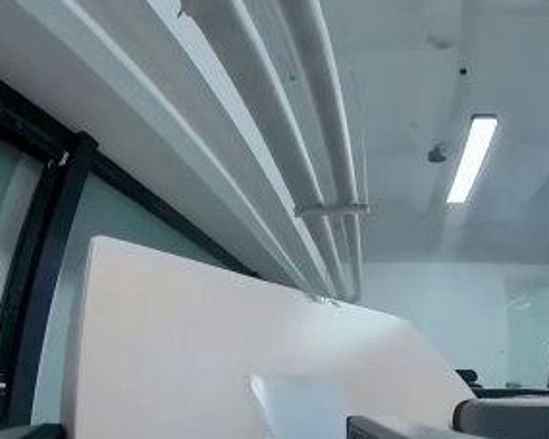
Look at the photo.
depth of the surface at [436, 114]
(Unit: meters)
Roughly 2.65 m.
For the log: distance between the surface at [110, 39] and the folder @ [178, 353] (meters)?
That's roughly 1.01 m.
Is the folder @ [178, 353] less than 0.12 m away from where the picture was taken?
yes
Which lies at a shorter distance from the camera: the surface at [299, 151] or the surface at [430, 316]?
The closer one is the surface at [299, 151].
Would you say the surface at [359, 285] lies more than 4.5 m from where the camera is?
no
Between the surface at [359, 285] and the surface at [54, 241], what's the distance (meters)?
I get 3.17 m.
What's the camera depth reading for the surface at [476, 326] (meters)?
Its depth is about 3.30 m.
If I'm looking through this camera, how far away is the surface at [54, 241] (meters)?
It's roughly 0.73 m from the lens.
